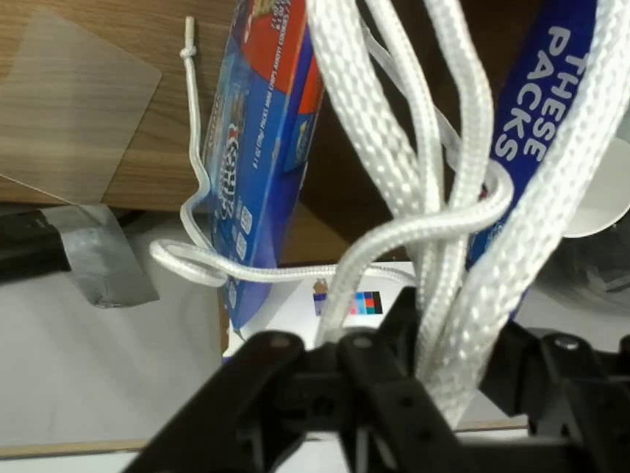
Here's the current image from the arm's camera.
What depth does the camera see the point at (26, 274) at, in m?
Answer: About 0.40 m from the camera.
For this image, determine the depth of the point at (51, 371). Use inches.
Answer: The depth is 13 in.
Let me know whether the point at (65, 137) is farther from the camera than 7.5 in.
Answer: Yes.
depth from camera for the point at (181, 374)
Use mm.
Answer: Estimated at 348 mm.
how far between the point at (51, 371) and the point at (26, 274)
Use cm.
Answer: 10 cm or so.
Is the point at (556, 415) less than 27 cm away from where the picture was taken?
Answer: Yes.
